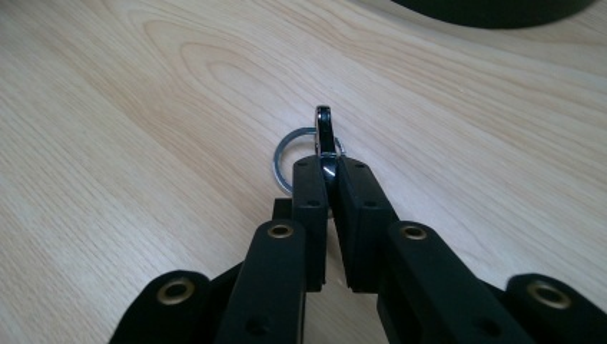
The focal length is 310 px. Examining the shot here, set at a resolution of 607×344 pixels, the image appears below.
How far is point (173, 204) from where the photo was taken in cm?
12.5

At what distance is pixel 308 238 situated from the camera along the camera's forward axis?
0.075 metres

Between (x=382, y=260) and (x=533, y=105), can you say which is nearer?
(x=382, y=260)

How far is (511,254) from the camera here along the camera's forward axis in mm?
111

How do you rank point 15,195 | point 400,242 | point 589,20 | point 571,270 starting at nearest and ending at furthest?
point 400,242 < point 571,270 < point 15,195 < point 589,20

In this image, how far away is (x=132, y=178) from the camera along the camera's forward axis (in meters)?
0.131

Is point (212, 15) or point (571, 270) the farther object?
point (212, 15)

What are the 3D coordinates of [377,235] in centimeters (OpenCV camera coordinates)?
(1.8, 1.5, 7.3)

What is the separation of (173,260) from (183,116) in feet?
0.212

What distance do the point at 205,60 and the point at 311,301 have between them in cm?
12.4

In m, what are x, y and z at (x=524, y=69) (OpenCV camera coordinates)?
(0.104, -0.048, 0.145)

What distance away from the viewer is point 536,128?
0.433 feet

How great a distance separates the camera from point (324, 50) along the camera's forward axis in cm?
15.6

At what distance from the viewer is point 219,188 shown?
0.127 m

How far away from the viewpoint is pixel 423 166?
0.127m

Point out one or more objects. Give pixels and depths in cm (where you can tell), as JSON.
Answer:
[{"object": "wooden table", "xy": [145, 108], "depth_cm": 14.6}, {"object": "metal clasp", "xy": [325, 132], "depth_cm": 10.3}, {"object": "black tray", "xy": [503, 10]}, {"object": "silver key ring", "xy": [284, 161]}]

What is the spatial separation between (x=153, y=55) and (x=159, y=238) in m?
0.098

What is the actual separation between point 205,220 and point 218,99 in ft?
0.191
